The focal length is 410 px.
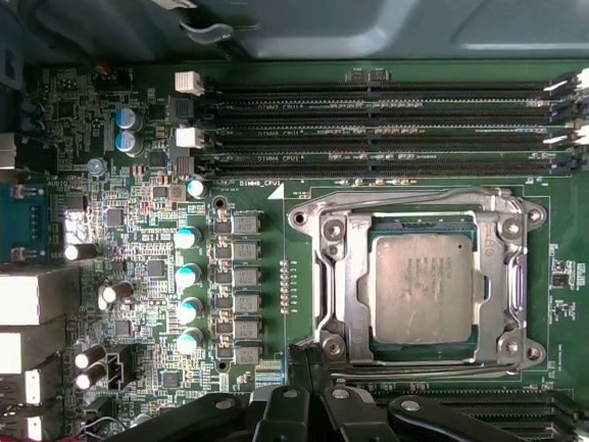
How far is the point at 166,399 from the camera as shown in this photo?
166 millimetres

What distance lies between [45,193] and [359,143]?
5.14 inches

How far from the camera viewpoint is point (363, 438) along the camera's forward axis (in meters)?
0.087

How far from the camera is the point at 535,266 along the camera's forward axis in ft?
0.548

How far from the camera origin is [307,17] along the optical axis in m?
0.143

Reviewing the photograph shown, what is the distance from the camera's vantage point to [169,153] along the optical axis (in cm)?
15.0

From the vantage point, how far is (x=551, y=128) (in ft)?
0.535

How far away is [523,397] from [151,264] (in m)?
0.161

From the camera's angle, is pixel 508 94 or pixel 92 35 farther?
pixel 508 94

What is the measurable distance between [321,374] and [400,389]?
4.8 centimetres

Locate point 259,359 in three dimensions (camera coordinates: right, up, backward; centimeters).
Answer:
(-1.4, -5.8, -16.6)

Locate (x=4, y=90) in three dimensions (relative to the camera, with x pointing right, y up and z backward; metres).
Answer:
(-0.111, 0.050, -0.151)

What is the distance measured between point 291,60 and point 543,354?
159mm

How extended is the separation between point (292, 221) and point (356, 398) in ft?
0.246

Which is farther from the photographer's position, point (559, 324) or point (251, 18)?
point (559, 324)

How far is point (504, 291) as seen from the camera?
0.525 ft

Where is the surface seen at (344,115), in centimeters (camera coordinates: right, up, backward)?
(2.0, 4.2, -16.4)

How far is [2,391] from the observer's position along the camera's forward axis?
15.0 centimetres

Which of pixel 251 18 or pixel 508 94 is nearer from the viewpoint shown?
pixel 251 18

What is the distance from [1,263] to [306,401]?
0.423 ft

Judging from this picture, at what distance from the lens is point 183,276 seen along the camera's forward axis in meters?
0.158
